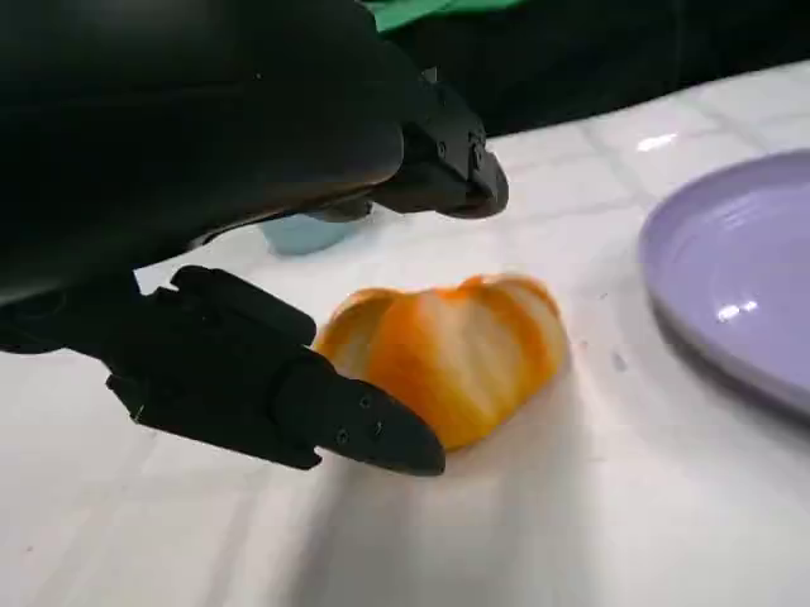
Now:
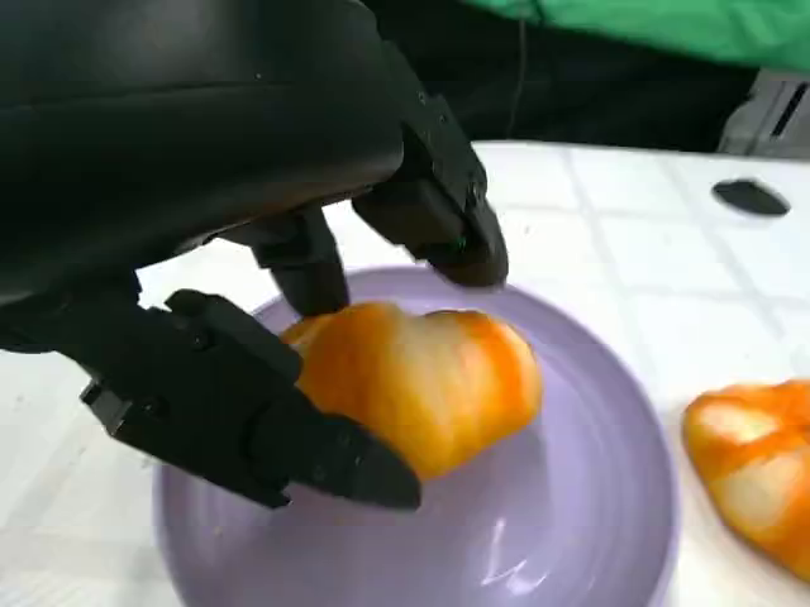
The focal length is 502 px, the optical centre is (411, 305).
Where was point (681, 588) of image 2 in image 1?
out of view
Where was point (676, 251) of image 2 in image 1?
out of view
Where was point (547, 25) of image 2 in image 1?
out of view
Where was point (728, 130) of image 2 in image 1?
out of view
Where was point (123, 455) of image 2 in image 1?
[605, 376]
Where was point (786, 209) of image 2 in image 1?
out of view
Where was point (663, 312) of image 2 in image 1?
out of view
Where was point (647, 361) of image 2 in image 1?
out of view
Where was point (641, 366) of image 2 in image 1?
out of view
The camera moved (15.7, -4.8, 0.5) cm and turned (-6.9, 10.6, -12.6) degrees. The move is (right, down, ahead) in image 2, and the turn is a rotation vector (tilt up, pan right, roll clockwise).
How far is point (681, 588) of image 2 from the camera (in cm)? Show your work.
Same point in image 1: out of view, so can't triangulate
Depth by eye ~ 18.1 cm
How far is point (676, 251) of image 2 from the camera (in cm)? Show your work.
Same point in image 1: out of view, so can't triangulate
Depth by eye ~ 34.9 cm
